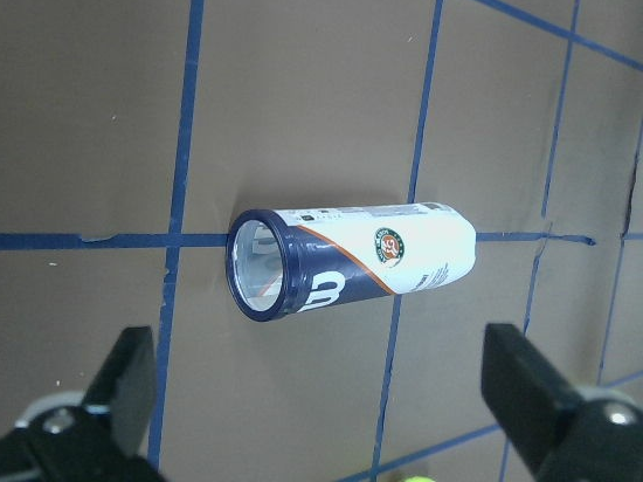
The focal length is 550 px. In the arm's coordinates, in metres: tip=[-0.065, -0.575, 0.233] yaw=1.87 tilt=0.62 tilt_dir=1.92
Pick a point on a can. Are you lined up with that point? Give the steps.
Can: pixel (296, 260)
Going straight down, the gripper lands at: (95, 212)
Gap right in the picture ≈ 0.106 m
Gap up in the picture ≈ -0.034 m
Picture right, in the arm's axes = (cos(yaw), sin(yaw)) = (cos(1.87), sin(1.87)) = (-0.295, 0.956)
Picture up, in the arm's axes = (-sin(yaw), cos(yaw)) = (-0.956, -0.295)
Move = gap right × picture right + gap up × picture up = 0.106 × (-0.295, 0.956) + (-0.034) × (-0.956, -0.295) = (0.001, 0.111) m
Target = tip + move = (-0.065, -0.575) + (0.001, 0.111) = (-0.064, -0.464) m
Distance to move = √(0.001² + 0.111²) = 0.111 m
Lined up (within 0.02 m)? 0.111 ≥ 0.02, so no
